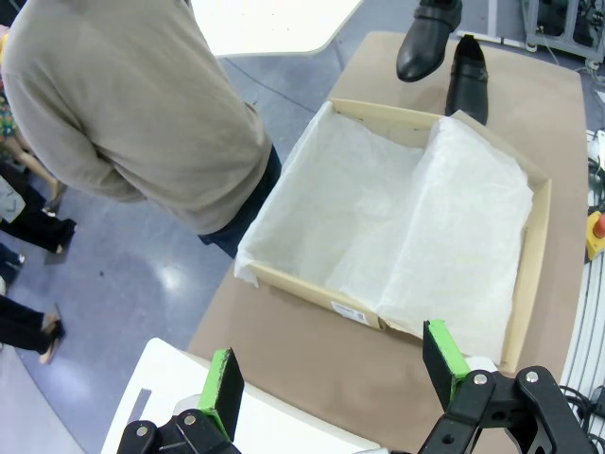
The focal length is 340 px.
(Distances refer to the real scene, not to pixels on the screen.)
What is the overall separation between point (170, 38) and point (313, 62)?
1.949 m

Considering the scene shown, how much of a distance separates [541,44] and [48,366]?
4130mm

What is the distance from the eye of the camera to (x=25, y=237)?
207.6 cm

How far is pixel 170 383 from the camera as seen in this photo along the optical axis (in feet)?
1.530

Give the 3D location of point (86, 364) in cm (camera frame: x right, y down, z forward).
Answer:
(-141.4, 86.3, 181.8)

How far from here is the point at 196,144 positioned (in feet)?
1.931

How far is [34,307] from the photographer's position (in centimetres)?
223.1

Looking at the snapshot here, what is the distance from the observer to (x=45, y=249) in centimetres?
233.8

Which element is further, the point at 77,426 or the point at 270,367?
the point at 77,426

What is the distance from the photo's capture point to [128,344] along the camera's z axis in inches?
70.19

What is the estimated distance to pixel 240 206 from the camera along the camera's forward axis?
0.750 m

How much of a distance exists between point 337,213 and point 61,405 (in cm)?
240.5

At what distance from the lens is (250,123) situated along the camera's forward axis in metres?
0.700

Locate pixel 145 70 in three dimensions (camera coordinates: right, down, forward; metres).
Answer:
(-0.249, -0.255, 0.461)

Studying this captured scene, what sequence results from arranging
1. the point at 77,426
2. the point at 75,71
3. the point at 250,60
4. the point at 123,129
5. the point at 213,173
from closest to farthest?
1. the point at 75,71
2. the point at 123,129
3. the point at 213,173
4. the point at 77,426
5. the point at 250,60

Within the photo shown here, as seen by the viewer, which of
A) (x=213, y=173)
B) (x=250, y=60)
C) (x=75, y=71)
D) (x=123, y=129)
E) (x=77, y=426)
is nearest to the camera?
(x=75, y=71)

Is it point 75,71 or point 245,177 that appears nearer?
point 75,71

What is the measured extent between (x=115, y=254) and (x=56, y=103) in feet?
6.521

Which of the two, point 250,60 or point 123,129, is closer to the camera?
point 123,129

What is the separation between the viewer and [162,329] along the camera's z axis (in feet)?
5.753

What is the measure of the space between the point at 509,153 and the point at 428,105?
23.5cm

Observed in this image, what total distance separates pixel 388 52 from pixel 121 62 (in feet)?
2.108

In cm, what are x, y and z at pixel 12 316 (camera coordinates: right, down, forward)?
(-201.9, 58.4, 172.3)
